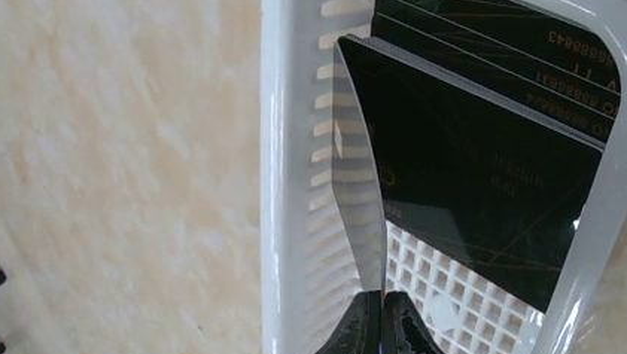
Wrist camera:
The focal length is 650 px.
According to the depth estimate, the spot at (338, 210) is 231 mm from the camera.
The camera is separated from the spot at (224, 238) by 336 mm.
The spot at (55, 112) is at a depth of 431 mm.
